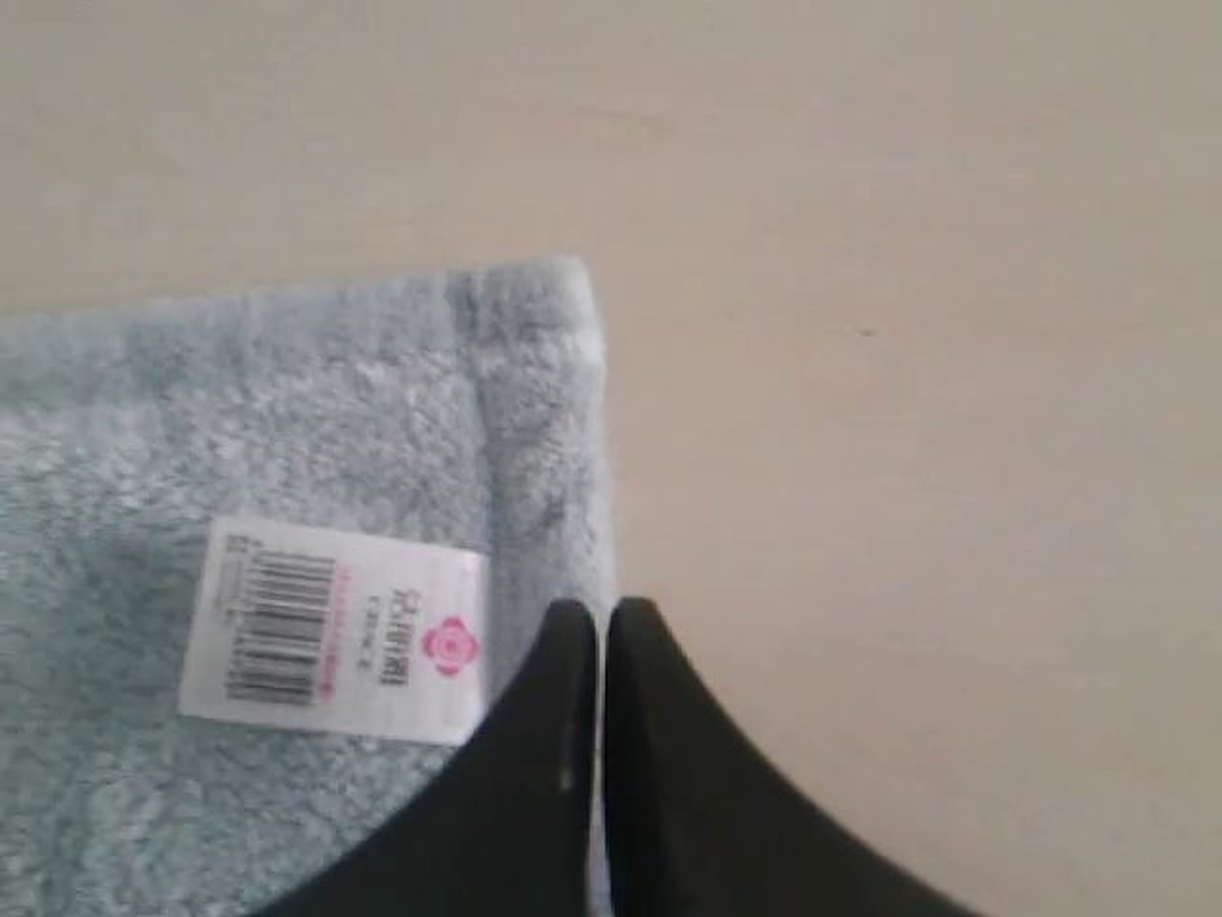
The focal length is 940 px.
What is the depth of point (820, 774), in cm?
15.1
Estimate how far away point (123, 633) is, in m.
0.161
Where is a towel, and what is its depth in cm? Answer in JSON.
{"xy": [422, 409], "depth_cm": 17.1}
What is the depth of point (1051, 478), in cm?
16.4
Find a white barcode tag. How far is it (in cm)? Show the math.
Pixel: (337, 631)
Opposite edges: (195, 613), (483, 654)
Size in the image = √((483 - 195)² + (654 - 613)²) = 291 px
Physical size ≈ 5.0 cm
Distance = focal length × physical size / size in the image = 940 × 5.0 / 291 = 16.2 cm
